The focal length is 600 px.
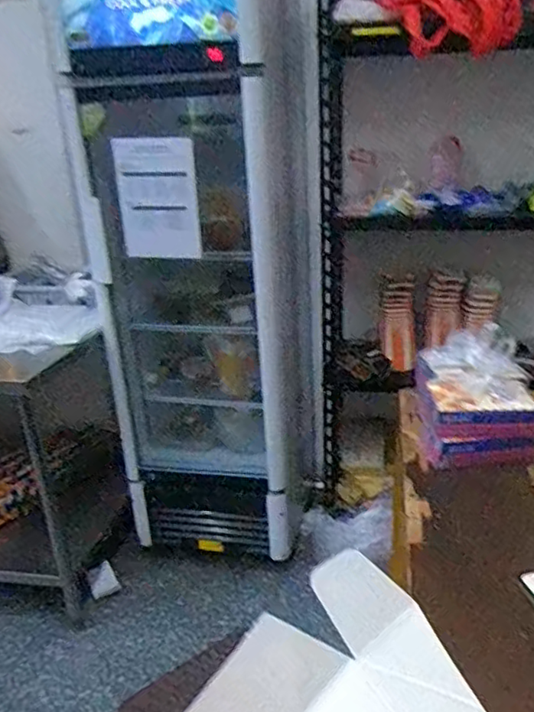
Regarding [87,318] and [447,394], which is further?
[87,318]

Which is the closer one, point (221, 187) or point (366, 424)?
point (221, 187)

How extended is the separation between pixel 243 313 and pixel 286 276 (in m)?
0.190

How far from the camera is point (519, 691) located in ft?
1.983

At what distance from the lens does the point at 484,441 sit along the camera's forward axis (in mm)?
971

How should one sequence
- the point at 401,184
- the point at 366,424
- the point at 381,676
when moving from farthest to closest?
the point at 366,424 > the point at 401,184 > the point at 381,676

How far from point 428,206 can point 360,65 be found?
0.415 metres

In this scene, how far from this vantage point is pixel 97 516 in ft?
6.264

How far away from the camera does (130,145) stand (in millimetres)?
1445

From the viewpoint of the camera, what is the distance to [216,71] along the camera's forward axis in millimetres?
1372

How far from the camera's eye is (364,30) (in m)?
1.518

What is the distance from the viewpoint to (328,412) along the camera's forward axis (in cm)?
189.7

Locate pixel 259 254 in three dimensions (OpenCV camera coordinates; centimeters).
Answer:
(-1.7, -26.1, 157.1)

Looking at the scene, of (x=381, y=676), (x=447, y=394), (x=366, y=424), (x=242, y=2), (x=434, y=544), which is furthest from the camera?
(x=366, y=424)

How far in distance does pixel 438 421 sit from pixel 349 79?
1.032 m

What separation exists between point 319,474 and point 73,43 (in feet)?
4.461

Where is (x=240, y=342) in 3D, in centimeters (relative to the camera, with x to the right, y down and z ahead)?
(-7.5, -3.6, 176.2)

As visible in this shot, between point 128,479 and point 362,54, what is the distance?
1.375 metres

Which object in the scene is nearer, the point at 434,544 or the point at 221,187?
the point at 434,544

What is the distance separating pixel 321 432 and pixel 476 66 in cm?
112.2

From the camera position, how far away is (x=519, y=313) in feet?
6.034

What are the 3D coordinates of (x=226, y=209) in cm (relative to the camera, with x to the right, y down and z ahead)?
(-9.9, -37.0, 155.0)

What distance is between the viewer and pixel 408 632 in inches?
7.61
